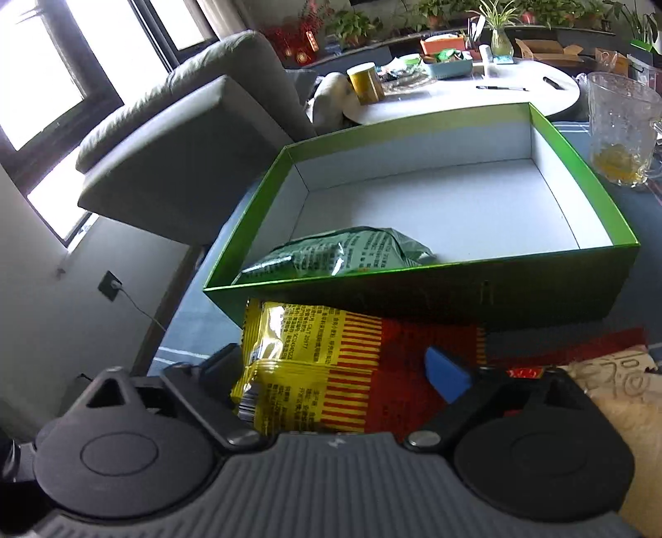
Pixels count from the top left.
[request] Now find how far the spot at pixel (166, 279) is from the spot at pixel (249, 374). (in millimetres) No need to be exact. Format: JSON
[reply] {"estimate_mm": 1238}
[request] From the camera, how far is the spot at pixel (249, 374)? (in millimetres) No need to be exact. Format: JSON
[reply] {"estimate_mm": 132}
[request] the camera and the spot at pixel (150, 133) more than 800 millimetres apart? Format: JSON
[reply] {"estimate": false}
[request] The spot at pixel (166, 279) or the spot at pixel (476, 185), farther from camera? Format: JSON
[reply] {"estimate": "spot at pixel (166, 279)"}
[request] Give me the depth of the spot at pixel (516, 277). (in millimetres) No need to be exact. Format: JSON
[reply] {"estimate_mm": 134}
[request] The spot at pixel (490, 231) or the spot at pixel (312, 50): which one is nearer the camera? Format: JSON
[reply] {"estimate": "spot at pixel (490, 231)"}
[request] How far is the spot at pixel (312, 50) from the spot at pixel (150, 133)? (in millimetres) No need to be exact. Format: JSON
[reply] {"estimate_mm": 1979}
